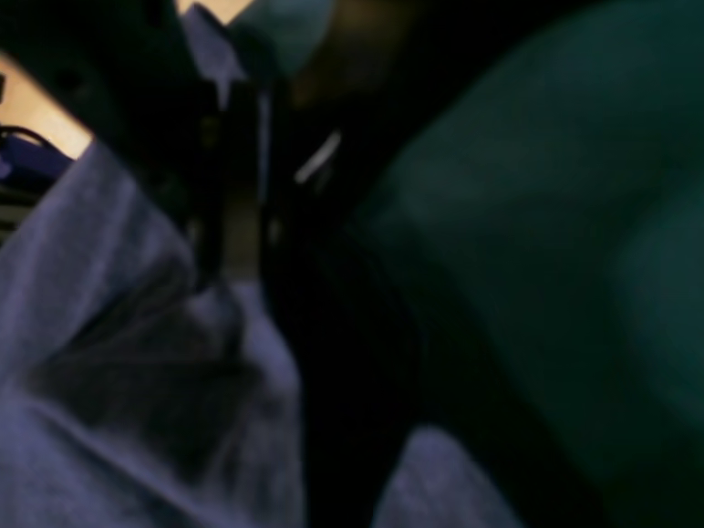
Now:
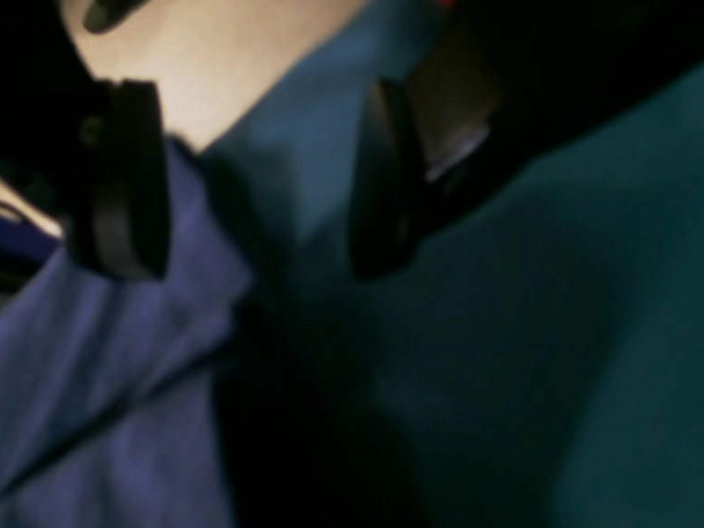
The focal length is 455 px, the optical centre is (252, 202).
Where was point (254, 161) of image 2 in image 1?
[276, 26]
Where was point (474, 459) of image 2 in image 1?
[488, 243]
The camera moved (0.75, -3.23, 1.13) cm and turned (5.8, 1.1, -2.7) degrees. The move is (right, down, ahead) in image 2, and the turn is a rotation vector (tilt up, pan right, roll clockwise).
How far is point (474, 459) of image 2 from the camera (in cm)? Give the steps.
In image 1: (488, 243)
Lens distortion: too large to triangulate
Depth by eye ≈ 11.1 cm
